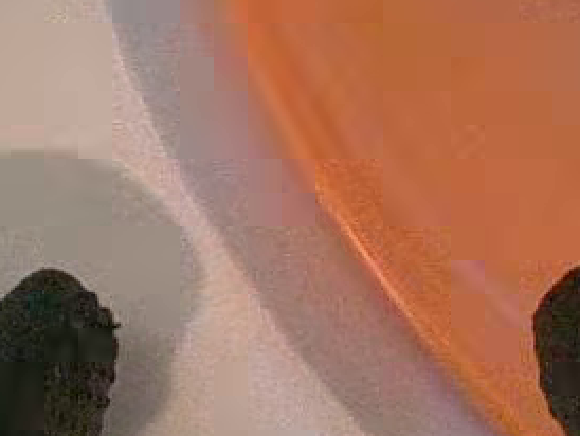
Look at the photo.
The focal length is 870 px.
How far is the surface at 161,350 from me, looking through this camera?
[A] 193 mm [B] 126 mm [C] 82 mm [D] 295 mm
[B] 126 mm
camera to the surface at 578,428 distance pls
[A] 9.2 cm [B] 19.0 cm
[A] 9.2 cm
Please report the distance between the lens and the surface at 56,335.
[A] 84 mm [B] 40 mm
[A] 84 mm
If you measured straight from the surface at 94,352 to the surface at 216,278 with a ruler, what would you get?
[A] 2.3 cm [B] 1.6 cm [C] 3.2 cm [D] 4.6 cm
[D] 4.6 cm
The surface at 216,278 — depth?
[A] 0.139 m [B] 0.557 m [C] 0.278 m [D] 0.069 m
[A] 0.139 m
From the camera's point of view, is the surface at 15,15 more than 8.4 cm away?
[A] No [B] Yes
[B] Yes
